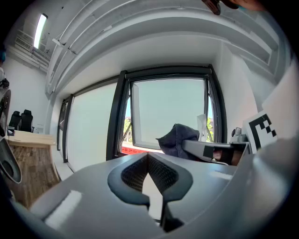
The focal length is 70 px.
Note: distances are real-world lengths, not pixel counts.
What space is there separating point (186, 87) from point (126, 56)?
2.167ft

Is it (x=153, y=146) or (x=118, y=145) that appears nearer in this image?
(x=118, y=145)

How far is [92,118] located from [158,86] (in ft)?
3.54

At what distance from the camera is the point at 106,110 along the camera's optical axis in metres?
0.87

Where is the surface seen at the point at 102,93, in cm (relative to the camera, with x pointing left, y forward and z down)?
(67.5, 90.4, -36.7)

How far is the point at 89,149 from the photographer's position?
3.207 ft

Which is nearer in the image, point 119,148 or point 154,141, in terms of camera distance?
point 119,148

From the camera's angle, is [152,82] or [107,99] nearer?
[152,82]

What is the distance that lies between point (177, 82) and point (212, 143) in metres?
0.74

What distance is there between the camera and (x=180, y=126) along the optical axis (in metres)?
0.16

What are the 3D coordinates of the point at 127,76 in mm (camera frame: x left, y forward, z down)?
(217, 649, -441)

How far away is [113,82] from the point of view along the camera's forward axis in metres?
0.84

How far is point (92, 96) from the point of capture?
97.2 centimetres

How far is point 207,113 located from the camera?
0.60m

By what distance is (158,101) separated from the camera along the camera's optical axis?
0.74 m

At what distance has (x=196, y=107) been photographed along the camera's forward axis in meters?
0.65

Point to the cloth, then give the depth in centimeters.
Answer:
(178, 138), 15.3 centimeters

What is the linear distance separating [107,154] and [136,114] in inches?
20.20
